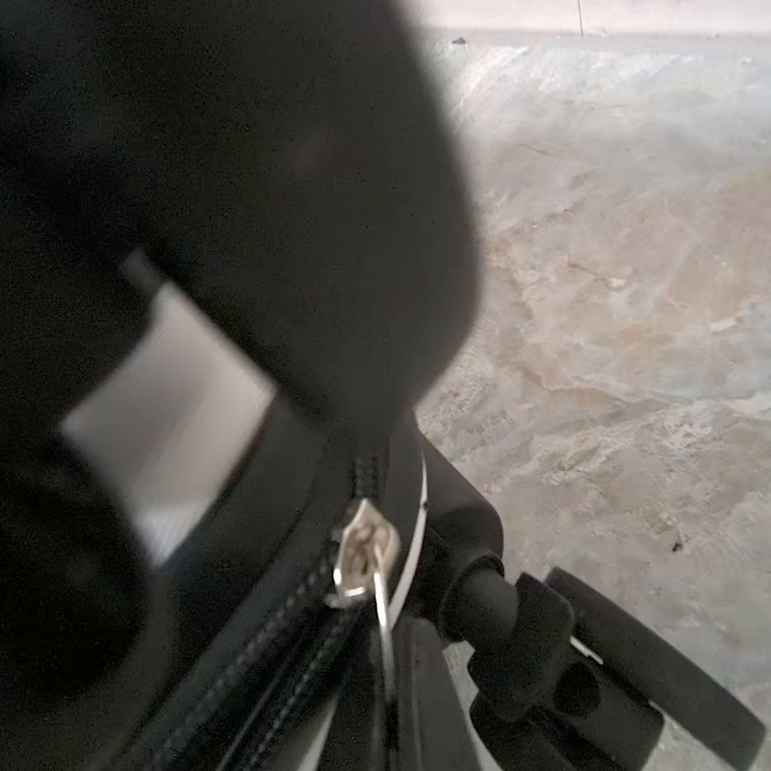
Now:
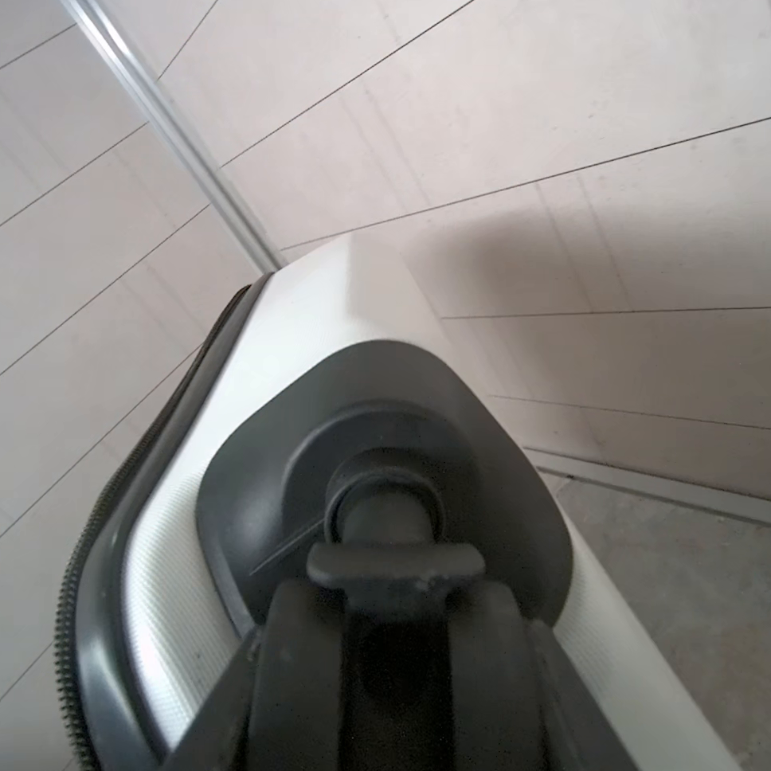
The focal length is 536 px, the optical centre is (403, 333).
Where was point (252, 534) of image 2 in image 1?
moved
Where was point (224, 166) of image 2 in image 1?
out of view
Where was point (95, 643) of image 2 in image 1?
moved
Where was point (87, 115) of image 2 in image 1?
out of view
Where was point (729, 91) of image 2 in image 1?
out of view
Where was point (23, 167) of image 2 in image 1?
out of view
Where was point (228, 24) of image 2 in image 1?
out of view
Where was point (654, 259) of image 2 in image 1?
out of view
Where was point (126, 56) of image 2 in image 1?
out of view
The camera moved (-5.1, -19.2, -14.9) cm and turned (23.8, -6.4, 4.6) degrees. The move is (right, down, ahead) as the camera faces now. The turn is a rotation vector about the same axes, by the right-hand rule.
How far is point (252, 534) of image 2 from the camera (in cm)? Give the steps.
Same point in image 1: it moved, so can't triangulate
Depth ≈ 11.2 cm
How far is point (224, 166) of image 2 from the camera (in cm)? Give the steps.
Same point in image 1: out of view, so can't triangulate
Depth ≈ 72.8 cm
